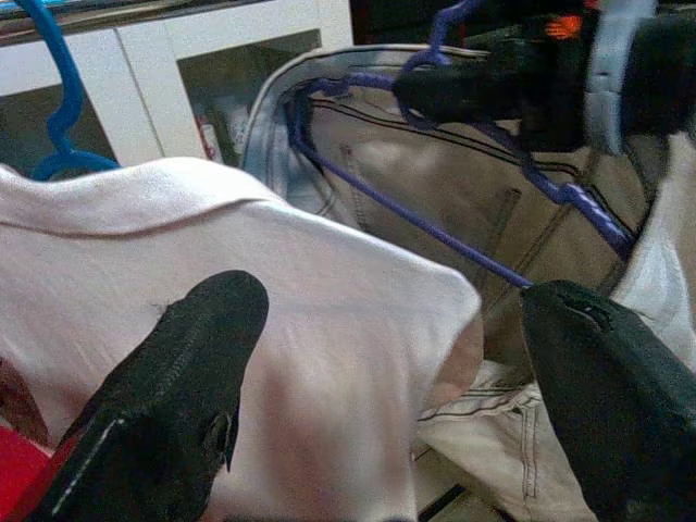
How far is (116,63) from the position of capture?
23.62 inches

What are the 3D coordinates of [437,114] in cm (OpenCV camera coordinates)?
(4.7, -8.0, 24.2)

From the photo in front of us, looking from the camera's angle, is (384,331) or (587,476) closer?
(587,476)

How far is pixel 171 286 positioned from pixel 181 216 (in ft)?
0.169

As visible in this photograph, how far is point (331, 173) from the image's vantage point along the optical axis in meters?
0.419

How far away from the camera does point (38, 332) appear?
27.2 cm

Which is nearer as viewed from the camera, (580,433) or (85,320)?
(580,433)

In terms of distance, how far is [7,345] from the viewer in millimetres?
276

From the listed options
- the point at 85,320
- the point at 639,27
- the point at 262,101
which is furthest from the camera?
the point at 262,101

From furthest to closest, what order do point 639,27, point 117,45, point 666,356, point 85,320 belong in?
1. point 117,45
2. point 85,320
3. point 639,27
4. point 666,356

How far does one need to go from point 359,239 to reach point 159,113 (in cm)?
59.8

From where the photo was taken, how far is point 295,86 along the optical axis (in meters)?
0.357

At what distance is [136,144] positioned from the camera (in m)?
0.668

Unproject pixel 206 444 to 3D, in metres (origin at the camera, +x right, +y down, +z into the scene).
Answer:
(-0.024, 0.030, 0.071)

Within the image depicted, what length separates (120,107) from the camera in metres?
0.630

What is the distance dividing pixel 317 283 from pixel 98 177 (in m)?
0.108

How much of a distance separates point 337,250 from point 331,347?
0.067 metres

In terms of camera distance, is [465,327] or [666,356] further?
[465,327]

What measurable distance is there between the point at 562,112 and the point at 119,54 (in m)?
0.615

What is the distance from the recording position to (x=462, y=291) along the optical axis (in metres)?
0.191

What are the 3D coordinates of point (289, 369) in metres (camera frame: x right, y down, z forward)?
(-0.036, 0.063, 0.257)

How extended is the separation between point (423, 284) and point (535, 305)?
9.9 centimetres

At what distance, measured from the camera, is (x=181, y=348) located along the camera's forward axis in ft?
0.222
